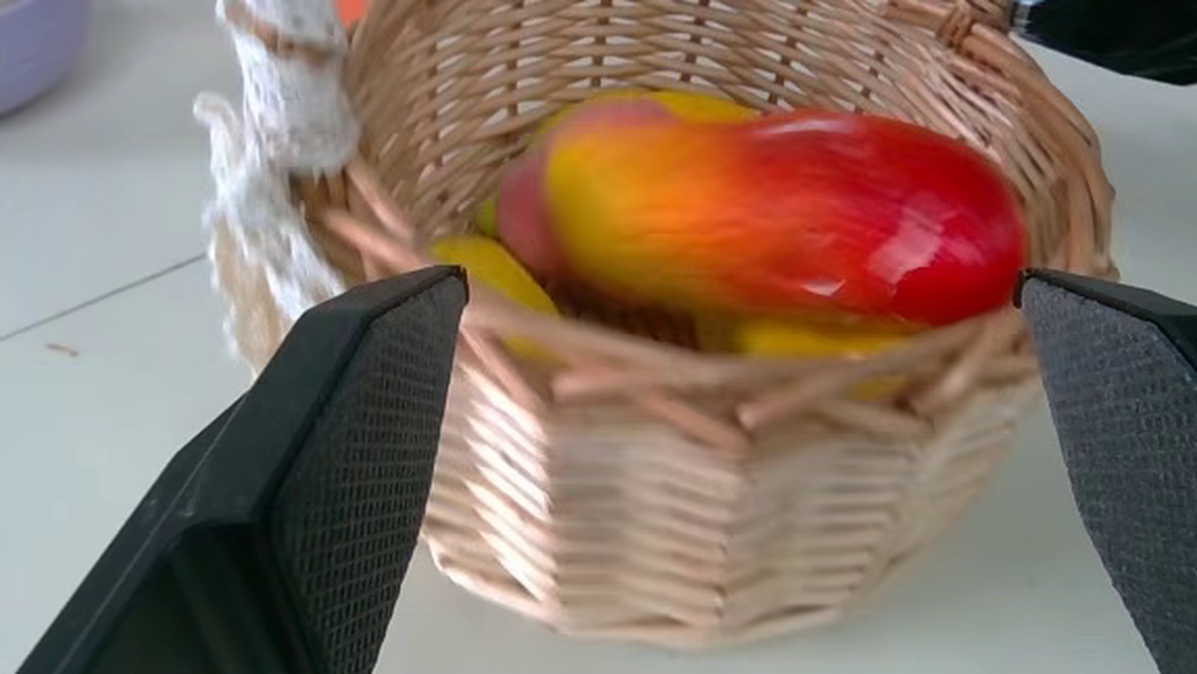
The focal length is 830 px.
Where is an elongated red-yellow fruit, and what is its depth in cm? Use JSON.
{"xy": [795, 211], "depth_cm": 17.7}
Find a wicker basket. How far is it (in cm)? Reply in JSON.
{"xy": [641, 489], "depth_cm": 14.3}
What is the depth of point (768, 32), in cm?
27.8
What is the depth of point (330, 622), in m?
0.066
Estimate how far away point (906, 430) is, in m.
0.139
